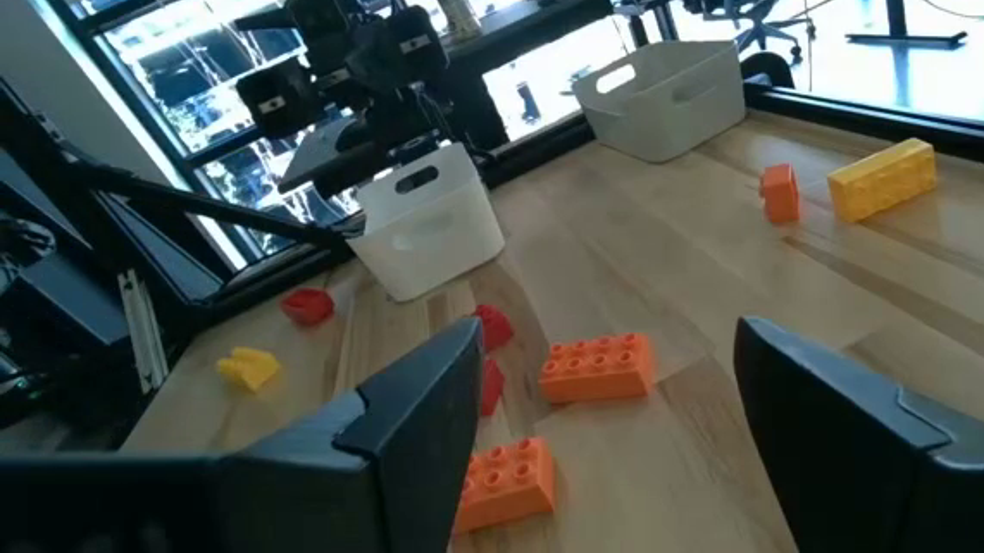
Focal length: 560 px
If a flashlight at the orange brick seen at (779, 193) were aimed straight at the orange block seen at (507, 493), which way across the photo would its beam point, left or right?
Left.

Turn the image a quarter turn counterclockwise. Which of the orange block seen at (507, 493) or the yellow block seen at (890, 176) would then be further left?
The yellow block.

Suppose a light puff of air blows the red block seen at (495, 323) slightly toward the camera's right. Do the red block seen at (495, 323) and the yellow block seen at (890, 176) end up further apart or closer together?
Closer together.

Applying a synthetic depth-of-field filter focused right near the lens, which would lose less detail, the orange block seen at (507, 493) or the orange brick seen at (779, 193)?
The orange block.

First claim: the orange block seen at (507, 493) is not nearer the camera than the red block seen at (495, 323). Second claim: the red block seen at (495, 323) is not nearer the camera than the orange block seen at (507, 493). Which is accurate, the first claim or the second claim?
The second claim.

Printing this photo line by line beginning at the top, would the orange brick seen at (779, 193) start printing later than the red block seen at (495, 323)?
No.

